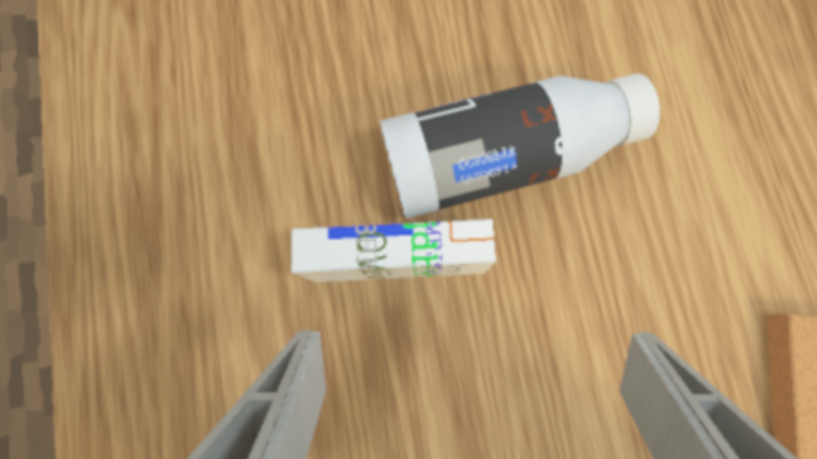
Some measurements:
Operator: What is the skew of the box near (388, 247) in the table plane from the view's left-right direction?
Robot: approximately 2°
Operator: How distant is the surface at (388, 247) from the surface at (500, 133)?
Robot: approximately 2.6 inches
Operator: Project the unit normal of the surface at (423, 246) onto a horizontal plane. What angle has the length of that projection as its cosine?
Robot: approximately 90°
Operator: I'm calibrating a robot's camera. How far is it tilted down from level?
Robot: approximately 78°
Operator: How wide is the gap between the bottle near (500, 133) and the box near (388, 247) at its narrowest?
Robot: approximately 0.3 inches
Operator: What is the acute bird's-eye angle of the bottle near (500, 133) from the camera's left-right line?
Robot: approximately 15°
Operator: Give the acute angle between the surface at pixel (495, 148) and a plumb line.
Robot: approximately 67°
